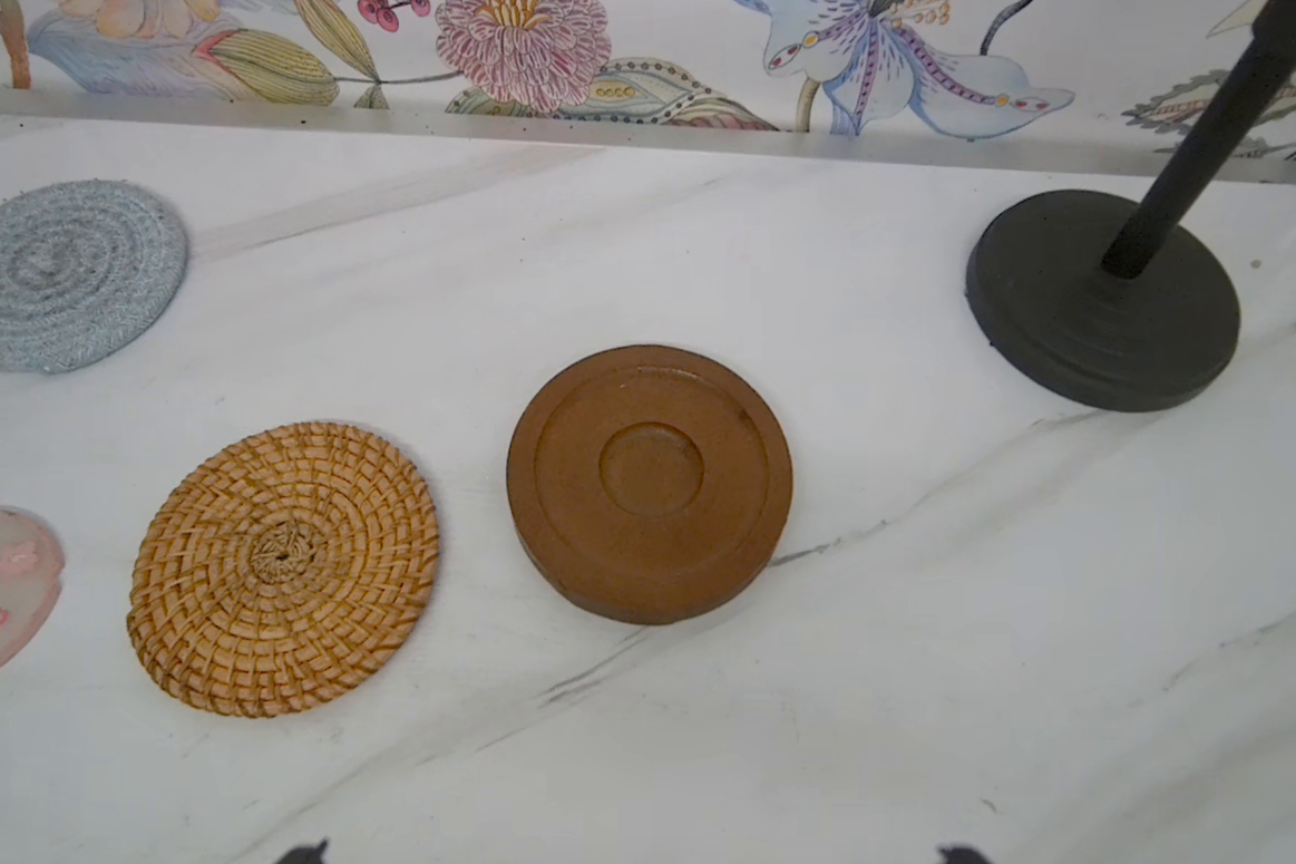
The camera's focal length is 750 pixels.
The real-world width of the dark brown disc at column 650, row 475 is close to 108 millimetres.
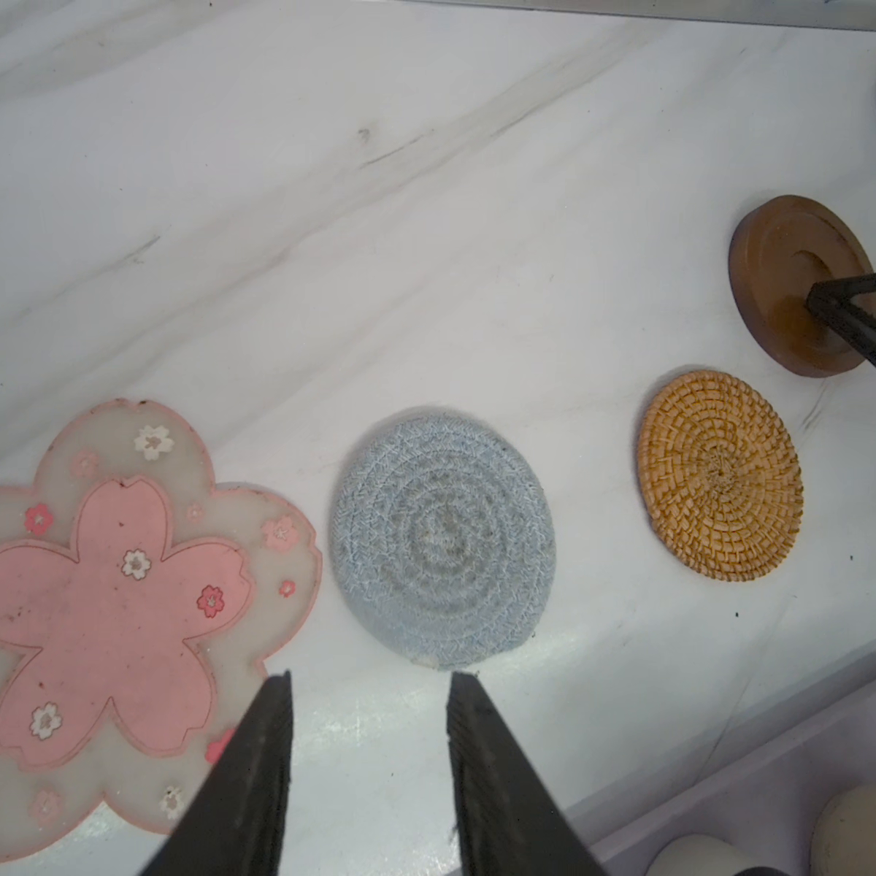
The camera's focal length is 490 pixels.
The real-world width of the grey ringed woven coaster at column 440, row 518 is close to 105 millimetres.
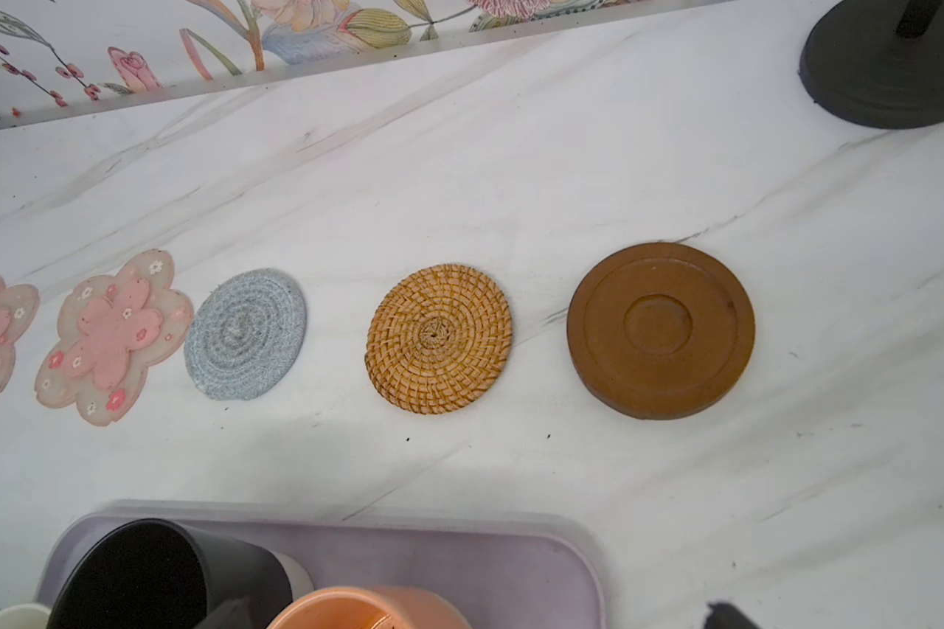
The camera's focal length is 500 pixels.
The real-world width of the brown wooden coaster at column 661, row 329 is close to 108 millimetres.
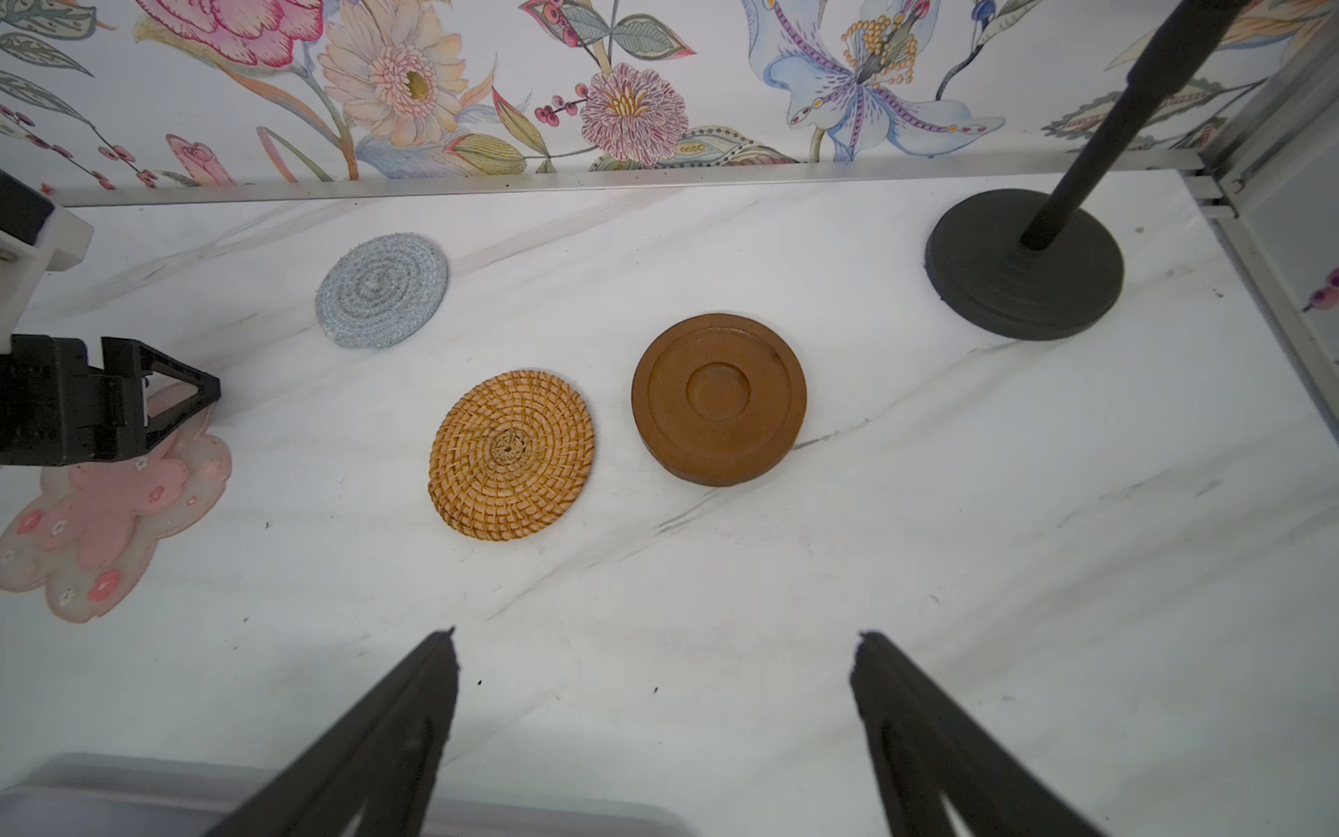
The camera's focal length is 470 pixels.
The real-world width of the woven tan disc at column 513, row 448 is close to 107 millimetres.
